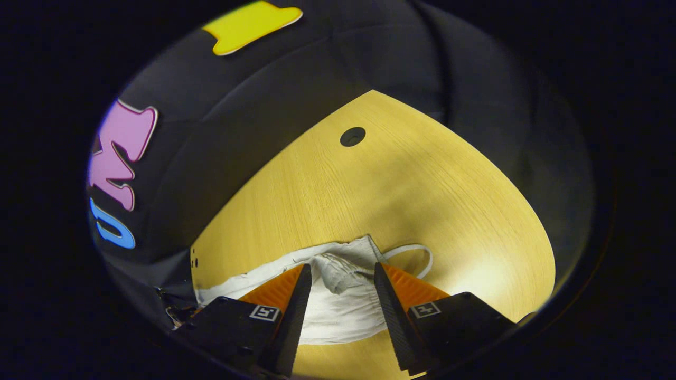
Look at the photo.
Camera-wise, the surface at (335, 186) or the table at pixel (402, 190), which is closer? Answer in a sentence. Between the surface at (335, 186) and the table at pixel (402, 190), the one that comes first in depth is the table at pixel (402, 190).
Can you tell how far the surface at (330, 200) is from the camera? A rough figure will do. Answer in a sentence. The range from the camera to the surface at (330, 200) is 28 centimetres.
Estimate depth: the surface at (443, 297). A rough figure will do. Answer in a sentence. The surface at (443, 297) lies at roughly 7 centimetres from the camera.
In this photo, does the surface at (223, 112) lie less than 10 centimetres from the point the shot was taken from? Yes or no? no
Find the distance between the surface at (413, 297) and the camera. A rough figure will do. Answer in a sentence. From the look of it, the surface at (413, 297) is 8 centimetres from the camera.
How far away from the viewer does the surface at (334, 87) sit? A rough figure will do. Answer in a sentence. The surface at (334, 87) appears at a camera distance of 35 centimetres.
